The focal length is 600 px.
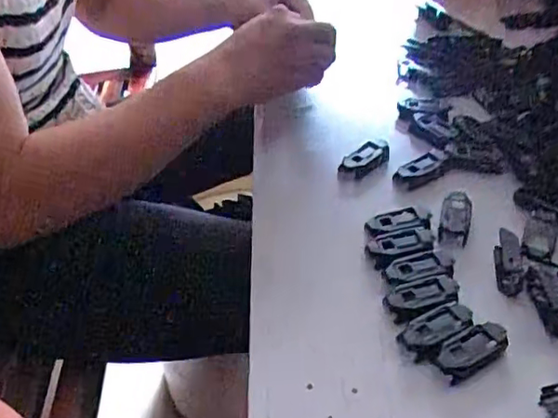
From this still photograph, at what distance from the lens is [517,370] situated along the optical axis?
36.1cm

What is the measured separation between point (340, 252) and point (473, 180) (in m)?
0.14

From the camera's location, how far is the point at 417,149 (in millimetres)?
529

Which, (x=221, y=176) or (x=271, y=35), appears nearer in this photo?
(x=271, y=35)

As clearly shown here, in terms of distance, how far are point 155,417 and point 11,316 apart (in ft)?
1.31

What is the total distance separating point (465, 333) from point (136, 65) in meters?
1.06

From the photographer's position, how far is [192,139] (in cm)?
66.3

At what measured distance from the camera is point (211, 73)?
21.76 inches

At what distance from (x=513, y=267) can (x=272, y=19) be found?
0.29m

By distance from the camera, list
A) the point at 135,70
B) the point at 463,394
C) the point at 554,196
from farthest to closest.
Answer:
the point at 135,70 > the point at 554,196 > the point at 463,394

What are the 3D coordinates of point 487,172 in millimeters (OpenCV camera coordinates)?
(178, -31, 510)

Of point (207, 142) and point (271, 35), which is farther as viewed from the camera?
point (207, 142)

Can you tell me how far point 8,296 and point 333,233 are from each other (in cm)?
36.5

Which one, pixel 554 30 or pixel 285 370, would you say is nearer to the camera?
pixel 285 370

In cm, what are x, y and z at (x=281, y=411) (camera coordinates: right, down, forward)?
(0.1, 11.9, 35.6)

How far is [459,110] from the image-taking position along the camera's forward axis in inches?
22.64

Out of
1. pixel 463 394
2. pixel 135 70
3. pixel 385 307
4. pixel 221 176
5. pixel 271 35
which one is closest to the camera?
pixel 463 394

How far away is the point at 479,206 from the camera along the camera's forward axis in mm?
475

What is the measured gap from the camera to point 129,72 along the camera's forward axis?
1.26 m

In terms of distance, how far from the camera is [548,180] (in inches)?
19.25

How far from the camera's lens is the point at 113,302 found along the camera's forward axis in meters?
0.62

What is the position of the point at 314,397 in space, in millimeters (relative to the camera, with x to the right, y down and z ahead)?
(22, 113, 365)

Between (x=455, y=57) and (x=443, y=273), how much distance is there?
0.32 meters
